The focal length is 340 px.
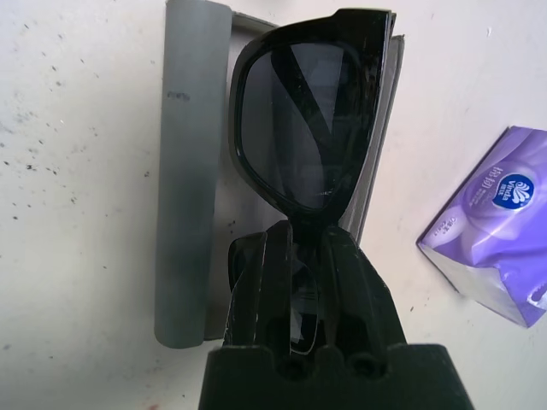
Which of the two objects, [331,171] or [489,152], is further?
[489,152]

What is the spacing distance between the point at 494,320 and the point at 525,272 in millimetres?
195

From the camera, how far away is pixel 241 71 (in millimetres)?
108

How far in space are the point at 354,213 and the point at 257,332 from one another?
0.290 feet

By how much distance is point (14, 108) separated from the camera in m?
0.120

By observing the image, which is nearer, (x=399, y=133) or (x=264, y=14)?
(x=264, y=14)

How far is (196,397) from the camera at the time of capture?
0.687ft

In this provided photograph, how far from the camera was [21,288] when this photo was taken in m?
0.142

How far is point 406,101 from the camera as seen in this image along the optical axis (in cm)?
20.5

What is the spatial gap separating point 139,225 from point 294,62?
0.336ft

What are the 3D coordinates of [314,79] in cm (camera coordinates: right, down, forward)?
(1.3, -3.7, 10.1)

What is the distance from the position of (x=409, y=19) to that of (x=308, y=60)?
0.408 ft

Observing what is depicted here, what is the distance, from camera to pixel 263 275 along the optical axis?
0.090 m

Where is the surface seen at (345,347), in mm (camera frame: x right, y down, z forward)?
(18, 35, 80)

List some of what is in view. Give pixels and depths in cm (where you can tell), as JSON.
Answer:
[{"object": "grey glasses case", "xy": [190, 170]}, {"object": "black sunglasses", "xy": [313, 129], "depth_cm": 10.8}]

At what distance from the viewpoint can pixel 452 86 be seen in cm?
21.8

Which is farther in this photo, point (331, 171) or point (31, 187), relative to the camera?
point (31, 187)

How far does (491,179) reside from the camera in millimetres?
238
